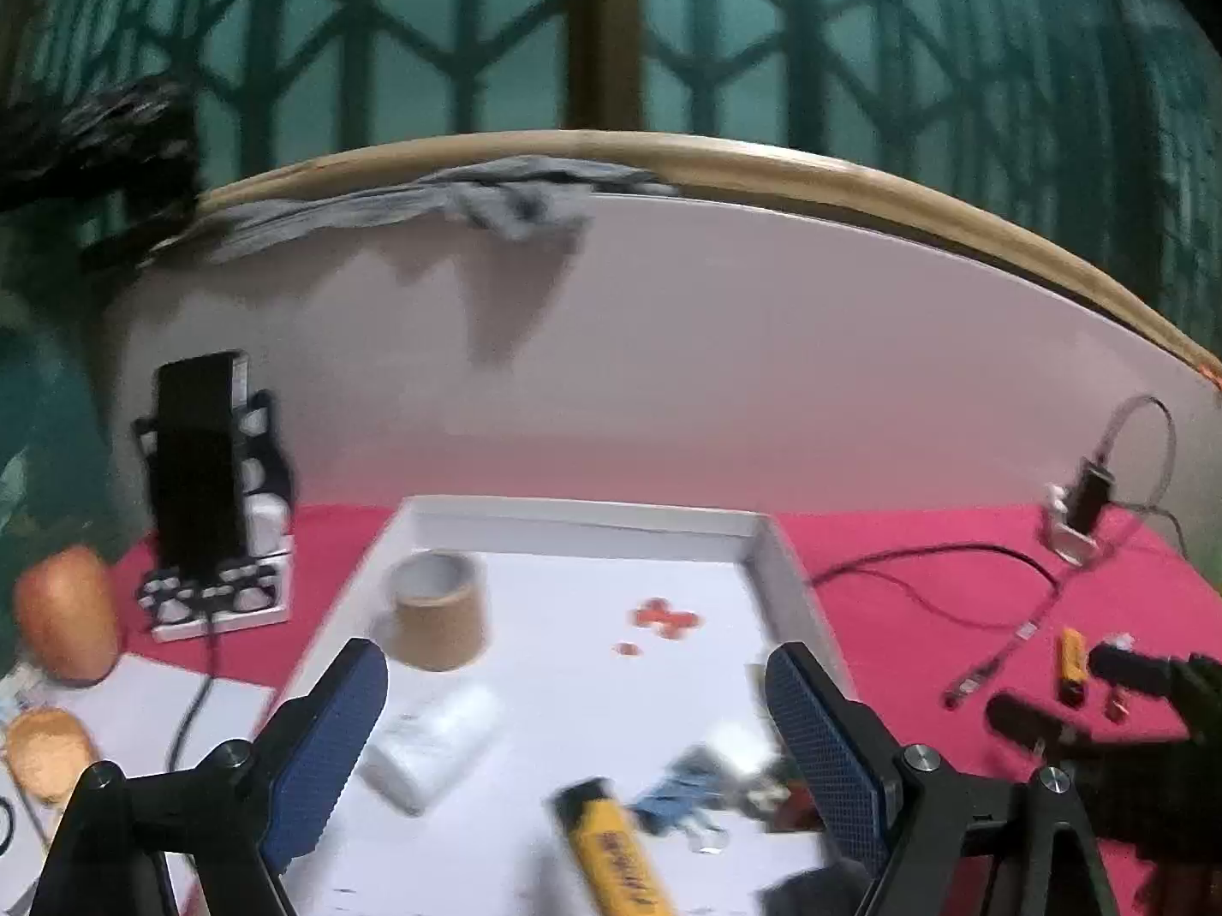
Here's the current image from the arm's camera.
(1) A vertical partition drawn in the image halfway between the yellow lighter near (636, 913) and the brown tape roll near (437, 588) splits the picture in two. Which part holds the brown tape roll: left or right?
Solution: left
(2) In the camera view, does sliding the yellow lighter away from the brown tape roll mean moving it left or right?
Solution: right
(3) To stretch a string straight from the camera to one object, which needs the longer string, the yellow lighter or the brown tape roll?
Solution: the brown tape roll
(4) If this were one lens of a stereo pair, which would show the larger disparity between left and right images: the brown tape roll or the yellow lighter?
Solution: the yellow lighter
